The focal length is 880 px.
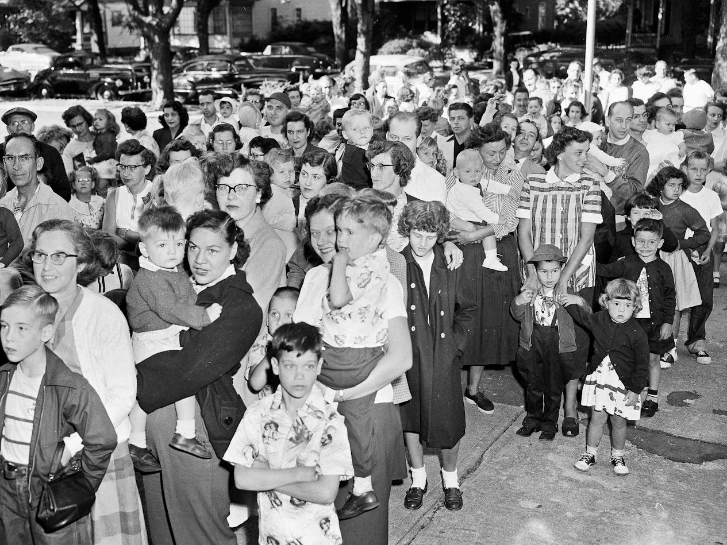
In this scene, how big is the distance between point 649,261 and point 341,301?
336 cm

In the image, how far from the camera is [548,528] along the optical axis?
188 inches

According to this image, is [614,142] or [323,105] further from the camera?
[323,105]

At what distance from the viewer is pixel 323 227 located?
4300 millimetres

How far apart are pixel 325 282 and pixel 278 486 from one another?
0.94 metres

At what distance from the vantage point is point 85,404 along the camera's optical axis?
3.42 metres

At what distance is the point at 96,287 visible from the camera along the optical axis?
16.6 ft

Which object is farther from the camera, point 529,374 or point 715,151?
point 715,151

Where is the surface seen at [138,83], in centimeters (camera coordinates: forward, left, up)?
(3071, 784, 659)

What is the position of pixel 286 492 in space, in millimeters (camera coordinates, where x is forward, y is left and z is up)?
(3299, 289, -826)

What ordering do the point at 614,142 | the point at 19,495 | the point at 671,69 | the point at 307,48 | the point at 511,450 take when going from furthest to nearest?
the point at 307,48 → the point at 671,69 → the point at 614,142 → the point at 511,450 → the point at 19,495

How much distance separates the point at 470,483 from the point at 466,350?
1.40 m

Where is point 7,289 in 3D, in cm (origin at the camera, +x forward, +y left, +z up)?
(426, 172, -8)

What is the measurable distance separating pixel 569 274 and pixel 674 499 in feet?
5.67

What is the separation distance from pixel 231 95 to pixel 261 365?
24.5 meters

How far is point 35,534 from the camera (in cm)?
347

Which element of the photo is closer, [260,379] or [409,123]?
[260,379]

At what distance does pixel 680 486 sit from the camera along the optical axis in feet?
17.2

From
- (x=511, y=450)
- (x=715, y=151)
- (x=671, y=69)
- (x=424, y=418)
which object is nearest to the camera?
(x=424, y=418)

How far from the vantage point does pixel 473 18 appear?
4518 centimetres

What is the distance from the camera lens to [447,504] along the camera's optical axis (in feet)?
16.3

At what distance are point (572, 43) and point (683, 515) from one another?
43824 mm

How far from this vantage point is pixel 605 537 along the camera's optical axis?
467 centimetres
